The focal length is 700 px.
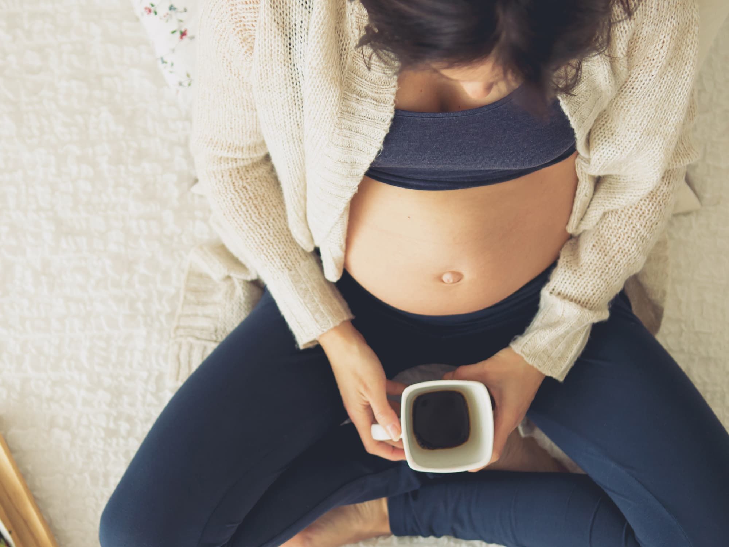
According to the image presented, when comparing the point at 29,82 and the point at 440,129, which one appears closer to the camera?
the point at 440,129

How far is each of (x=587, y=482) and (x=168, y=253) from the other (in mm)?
757

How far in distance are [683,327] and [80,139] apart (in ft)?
3.57

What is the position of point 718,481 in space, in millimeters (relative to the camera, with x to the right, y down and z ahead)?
(423, 249, 882)

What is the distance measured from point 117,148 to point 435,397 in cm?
74

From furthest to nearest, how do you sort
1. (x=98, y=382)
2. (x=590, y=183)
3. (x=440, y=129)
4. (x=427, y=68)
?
(x=98, y=382), (x=590, y=183), (x=440, y=129), (x=427, y=68)

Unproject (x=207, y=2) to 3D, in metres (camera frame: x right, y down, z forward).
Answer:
(-0.16, -0.28, 0.72)

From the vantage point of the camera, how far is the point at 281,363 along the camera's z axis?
94 centimetres

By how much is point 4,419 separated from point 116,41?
2.27 feet

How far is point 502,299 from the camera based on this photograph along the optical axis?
3.14 ft

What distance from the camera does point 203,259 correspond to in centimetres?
111

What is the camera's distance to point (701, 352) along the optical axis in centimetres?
122

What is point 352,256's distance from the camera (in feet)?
2.99

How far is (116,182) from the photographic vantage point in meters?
1.21

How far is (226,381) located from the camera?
0.91 meters

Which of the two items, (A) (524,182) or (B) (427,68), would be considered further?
(A) (524,182)

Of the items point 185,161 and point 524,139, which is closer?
point 524,139

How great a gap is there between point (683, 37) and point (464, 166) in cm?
25

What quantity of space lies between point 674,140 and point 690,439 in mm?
363

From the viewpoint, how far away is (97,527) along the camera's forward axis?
1116 mm

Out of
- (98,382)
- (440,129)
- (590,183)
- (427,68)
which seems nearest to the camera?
(427,68)

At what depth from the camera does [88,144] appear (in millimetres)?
1211

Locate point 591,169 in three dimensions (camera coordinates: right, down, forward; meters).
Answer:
(0.26, -0.12, 0.84)
